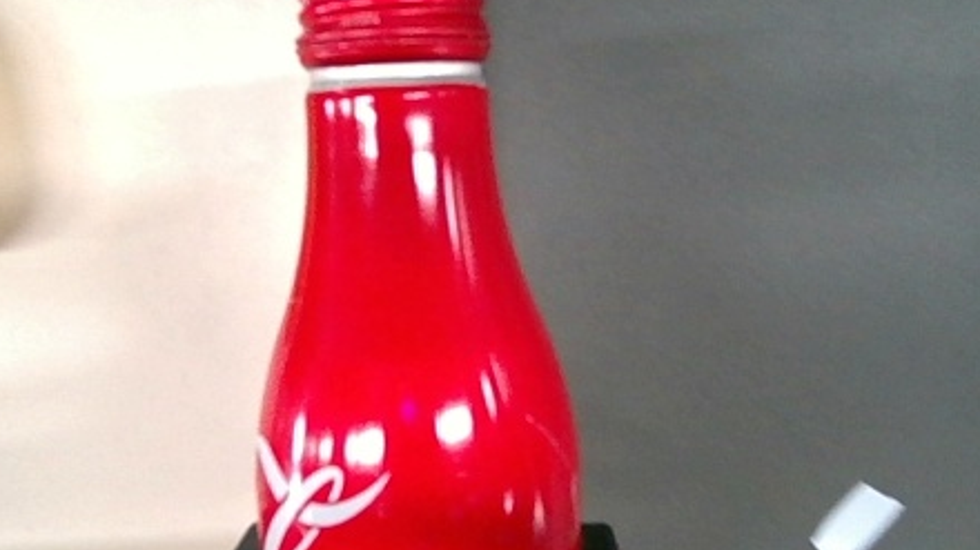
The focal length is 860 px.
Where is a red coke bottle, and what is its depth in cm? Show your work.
Position in the image: (410, 404)
Endpoints: (272, 368), (560, 368)
Apparent span = 560 − 272 = 288 px
Real span ≈ 4.0 cm
Depth = focal length × real span ÷ apparent span = 860 × 4.0 ÷ 288 = 11.9 cm
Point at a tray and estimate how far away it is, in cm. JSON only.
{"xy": [150, 339], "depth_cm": 26.3}
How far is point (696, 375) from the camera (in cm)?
27.6
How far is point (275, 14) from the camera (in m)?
0.24
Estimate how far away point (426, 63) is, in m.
0.11
